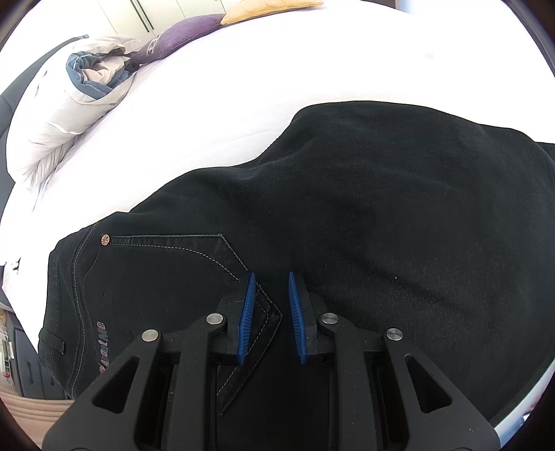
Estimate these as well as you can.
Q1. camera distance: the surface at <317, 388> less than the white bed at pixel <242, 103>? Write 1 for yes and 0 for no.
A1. 1

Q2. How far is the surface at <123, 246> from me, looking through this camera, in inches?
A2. 5.9 inches

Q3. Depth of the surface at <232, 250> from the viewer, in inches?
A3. 5.2 inches

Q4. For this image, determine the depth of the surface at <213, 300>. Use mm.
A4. 122 millimetres

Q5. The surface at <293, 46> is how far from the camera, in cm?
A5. 29.6 centimetres

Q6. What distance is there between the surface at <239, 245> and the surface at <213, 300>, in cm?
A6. 3.8 centimetres

